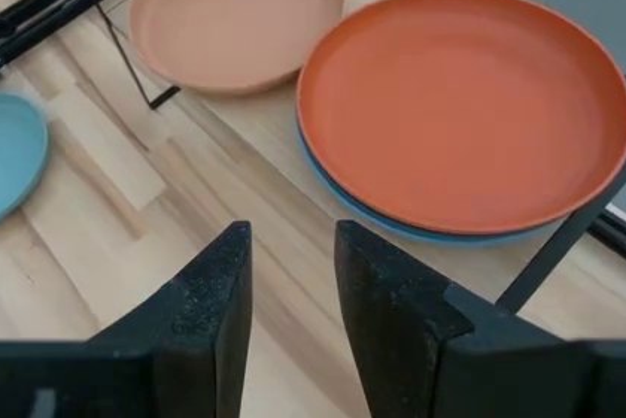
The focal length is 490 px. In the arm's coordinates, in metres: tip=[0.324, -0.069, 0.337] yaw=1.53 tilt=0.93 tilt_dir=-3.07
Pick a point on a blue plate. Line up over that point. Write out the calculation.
Blue plate: at (421, 233)
Where the gripper would land: (331, 401)
Error right in the picture ≈ 0.060 m
Error up in the picture ≈ 0.069 m
Picture right, in the arm's axes = (cos(yaw), sin(yaw)) = (cos(1.53), sin(1.53)) = (0.041, 0.999)
Picture up, in the arm's axes = (-sin(yaw), cos(yaw)) = (-0.999, 0.041)
Move = error right × picture right + error up × picture up = 0.060 × (0.041, 0.999) + 0.069 × (-0.999, 0.041) = (-0.066, 0.063) m
New position = tip + move = (0.324, -0.069) + (-0.066, 0.063) = (0.258, -0.006) m
Distance to move = √((-0.066)² + 0.063²) = 0.091 m
Lined up to begin with (within 0.02 m)? 0.091 ≥ 0.02, so no
